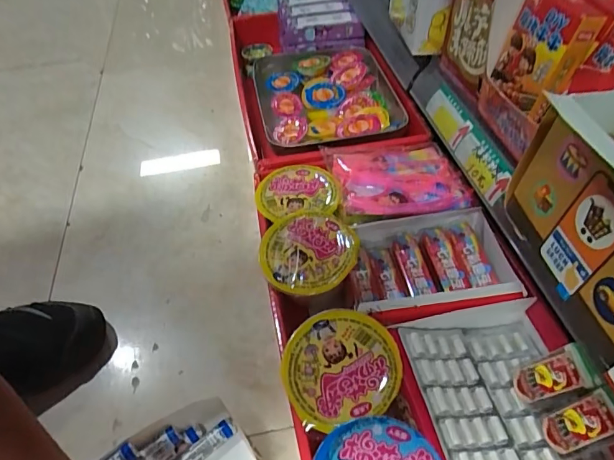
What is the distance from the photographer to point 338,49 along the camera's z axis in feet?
2.505

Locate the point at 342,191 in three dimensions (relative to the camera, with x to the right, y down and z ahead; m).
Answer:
(0.038, -0.041, 0.487)

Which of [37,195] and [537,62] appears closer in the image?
[537,62]

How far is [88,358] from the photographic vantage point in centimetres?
48.7

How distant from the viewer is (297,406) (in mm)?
345

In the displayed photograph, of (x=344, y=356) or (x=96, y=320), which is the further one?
(x=96, y=320)

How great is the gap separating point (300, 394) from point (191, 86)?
83.4cm

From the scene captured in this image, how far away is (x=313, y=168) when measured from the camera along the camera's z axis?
52.2 cm

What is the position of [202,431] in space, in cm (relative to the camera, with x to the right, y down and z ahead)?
(-10.3, 19.7, 43.4)

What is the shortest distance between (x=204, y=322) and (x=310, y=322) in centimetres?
19.7

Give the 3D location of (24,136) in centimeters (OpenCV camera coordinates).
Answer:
(-53.6, -17.8, 83.7)

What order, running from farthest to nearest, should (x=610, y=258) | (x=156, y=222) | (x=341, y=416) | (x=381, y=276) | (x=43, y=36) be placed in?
1. (x=43, y=36)
2. (x=156, y=222)
3. (x=381, y=276)
4. (x=341, y=416)
5. (x=610, y=258)

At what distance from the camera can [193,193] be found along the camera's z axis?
692mm

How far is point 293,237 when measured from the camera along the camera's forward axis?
440 mm

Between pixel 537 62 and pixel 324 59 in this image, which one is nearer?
pixel 537 62

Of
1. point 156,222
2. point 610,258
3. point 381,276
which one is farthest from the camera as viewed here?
point 156,222

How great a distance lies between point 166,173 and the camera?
72.8cm

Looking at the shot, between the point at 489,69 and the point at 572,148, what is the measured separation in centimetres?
16.9

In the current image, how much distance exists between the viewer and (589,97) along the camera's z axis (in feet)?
0.921

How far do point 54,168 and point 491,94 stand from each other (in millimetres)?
695

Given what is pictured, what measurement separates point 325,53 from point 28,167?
545 millimetres

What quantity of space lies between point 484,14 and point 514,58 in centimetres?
7.4

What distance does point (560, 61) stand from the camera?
34.7 centimetres
